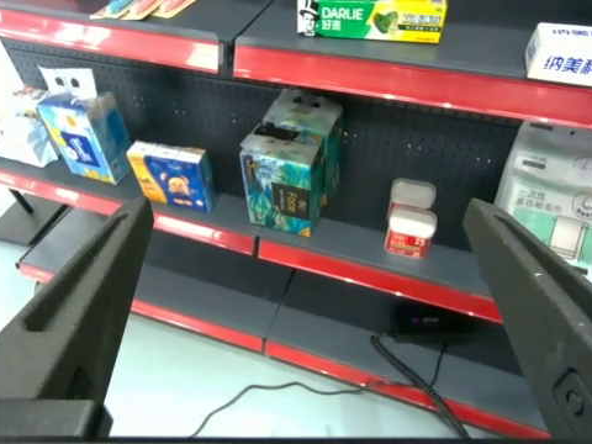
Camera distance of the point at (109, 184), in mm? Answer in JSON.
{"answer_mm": 894}
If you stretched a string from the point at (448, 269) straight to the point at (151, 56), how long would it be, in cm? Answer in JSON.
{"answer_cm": 62.1}
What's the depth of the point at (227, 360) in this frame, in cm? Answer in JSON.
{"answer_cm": 115.8}
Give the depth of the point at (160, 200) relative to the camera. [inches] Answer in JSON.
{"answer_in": 33.7}
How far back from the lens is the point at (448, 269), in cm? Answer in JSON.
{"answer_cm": 76.0}
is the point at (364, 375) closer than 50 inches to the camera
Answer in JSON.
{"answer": true}
